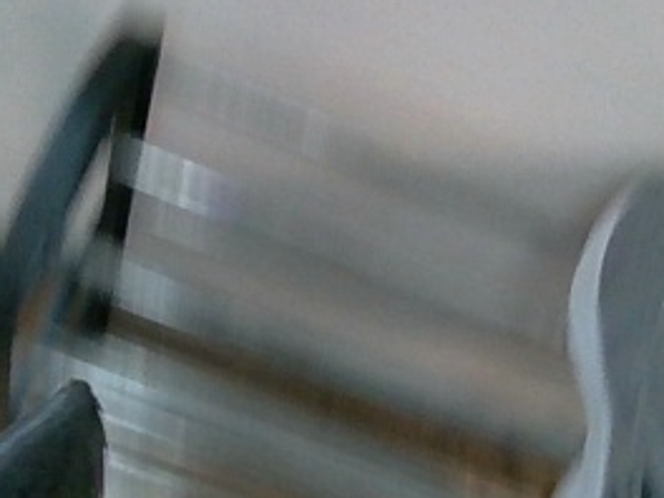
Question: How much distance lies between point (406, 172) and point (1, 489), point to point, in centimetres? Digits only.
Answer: 49.1

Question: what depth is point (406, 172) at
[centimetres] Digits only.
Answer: 56.5

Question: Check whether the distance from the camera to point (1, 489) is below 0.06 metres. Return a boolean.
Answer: false

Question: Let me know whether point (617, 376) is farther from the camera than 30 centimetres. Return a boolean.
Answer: true

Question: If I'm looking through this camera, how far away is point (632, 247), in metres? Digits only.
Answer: 0.494

